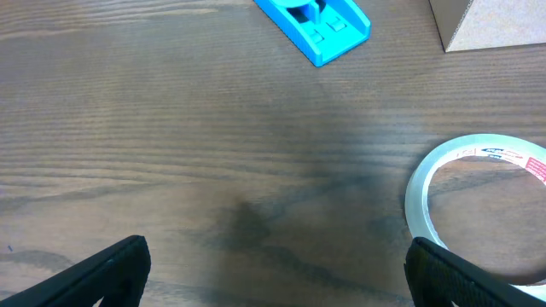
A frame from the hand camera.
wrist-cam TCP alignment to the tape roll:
right by 14 cm, then up by 0 cm
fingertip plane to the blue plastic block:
18 cm
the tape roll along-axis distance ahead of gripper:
8 cm
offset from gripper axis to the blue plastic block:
right by 4 cm, then up by 7 cm
